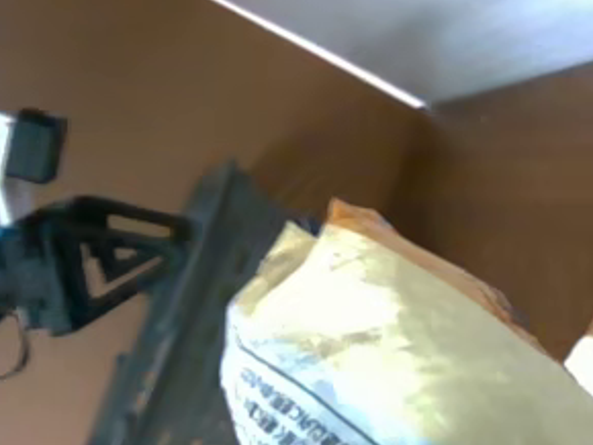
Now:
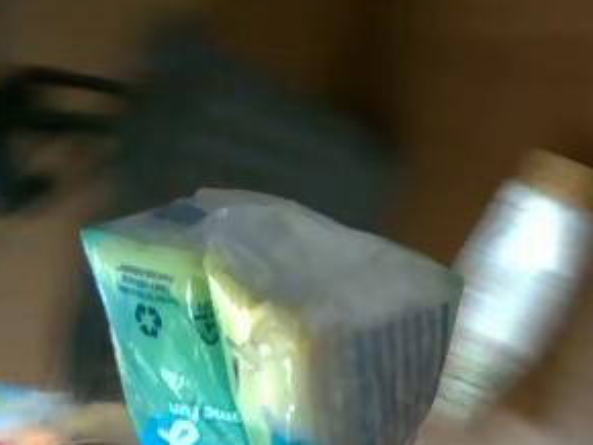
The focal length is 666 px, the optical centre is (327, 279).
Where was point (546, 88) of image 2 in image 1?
[591, 246]
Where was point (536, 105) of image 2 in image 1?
[582, 262]
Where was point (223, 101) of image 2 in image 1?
[266, 249]
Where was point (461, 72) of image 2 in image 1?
[500, 235]
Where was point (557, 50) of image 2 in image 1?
out of view
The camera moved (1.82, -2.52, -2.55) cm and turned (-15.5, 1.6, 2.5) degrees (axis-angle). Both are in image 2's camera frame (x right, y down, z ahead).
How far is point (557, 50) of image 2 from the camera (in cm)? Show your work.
Same point in image 1: out of view, so can't triangulate
Depth by eye: about 58.5 cm
